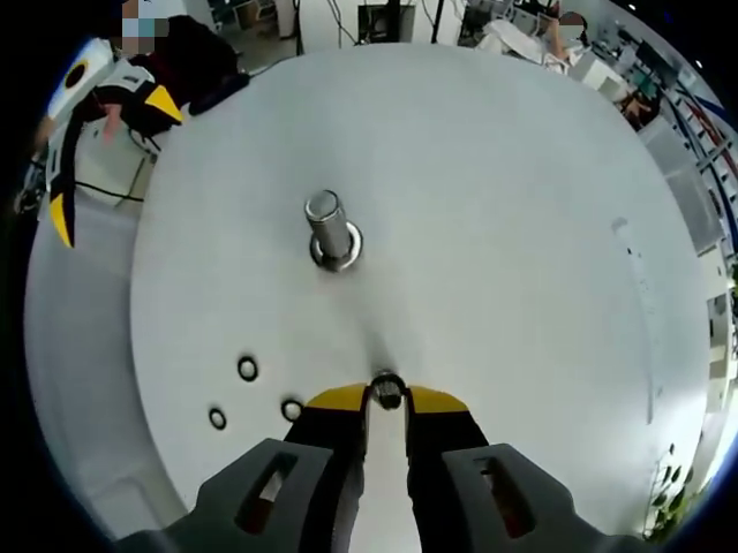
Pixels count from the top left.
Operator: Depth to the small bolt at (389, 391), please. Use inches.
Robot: Approximately 4.8 inches
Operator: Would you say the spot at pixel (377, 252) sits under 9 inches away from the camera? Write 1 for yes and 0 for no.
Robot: 1
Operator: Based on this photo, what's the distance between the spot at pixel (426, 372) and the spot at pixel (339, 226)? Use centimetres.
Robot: Approximately 10.8 centimetres
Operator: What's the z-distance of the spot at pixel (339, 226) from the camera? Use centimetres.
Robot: Approximately 12.0 centimetres
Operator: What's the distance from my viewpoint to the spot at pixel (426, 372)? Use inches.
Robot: Approximately 6.0 inches
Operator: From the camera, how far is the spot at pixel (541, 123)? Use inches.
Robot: Approximately 9.2 inches
